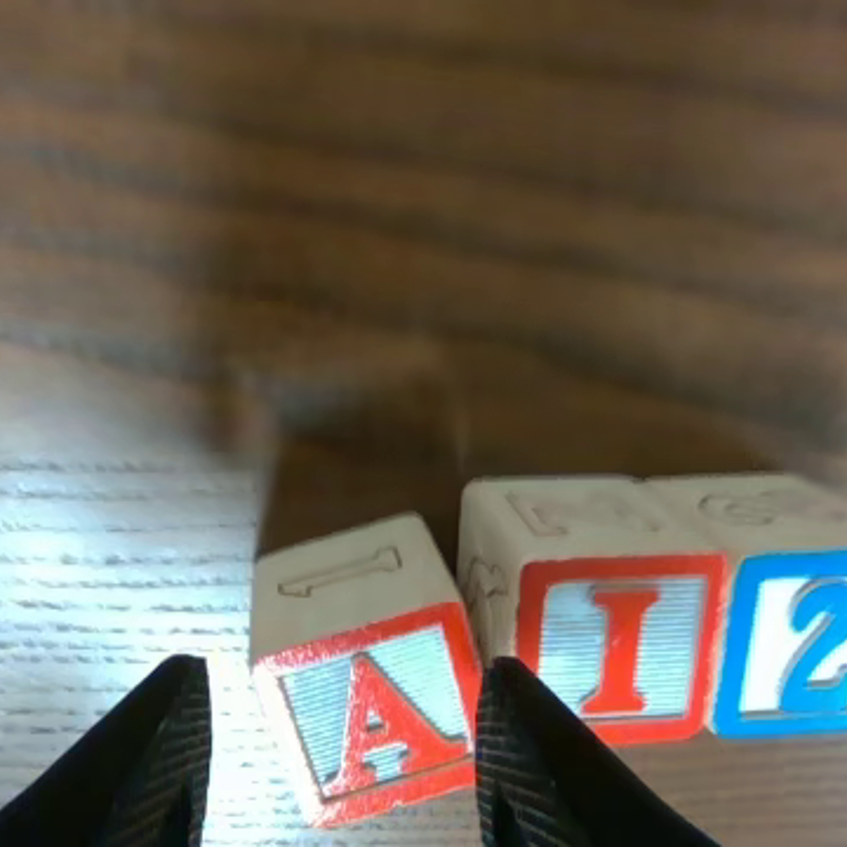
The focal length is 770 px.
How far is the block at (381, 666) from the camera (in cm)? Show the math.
Real size ≈ 2.9 cm
Edge pixels: (262, 702), (472, 640)
Apparent size = √((472 - 262)² + (702 - 640)²) = 219 px
Distance = focal length · real size / apparent size = 770 · 2.9 / 219 = 10.2 cm
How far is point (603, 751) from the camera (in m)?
0.069
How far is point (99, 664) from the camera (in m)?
0.131
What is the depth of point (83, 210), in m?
0.111
